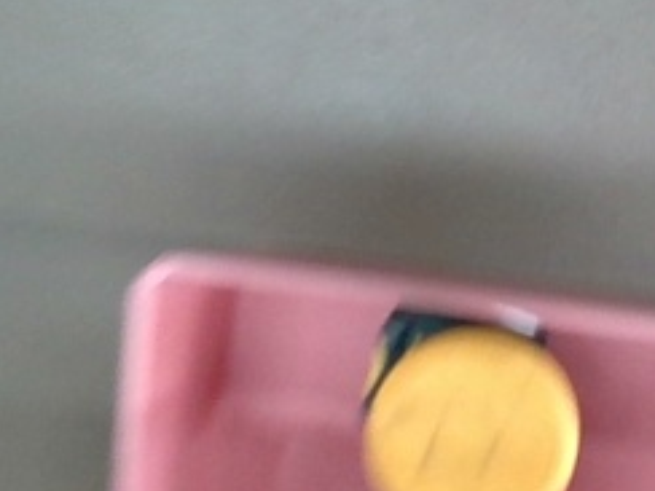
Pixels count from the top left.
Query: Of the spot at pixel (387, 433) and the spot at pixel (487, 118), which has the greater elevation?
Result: The spot at pixel (387, 433).
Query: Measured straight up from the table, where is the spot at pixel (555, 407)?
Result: 3.1 inches.
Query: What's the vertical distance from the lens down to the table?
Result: 10.7 inches.
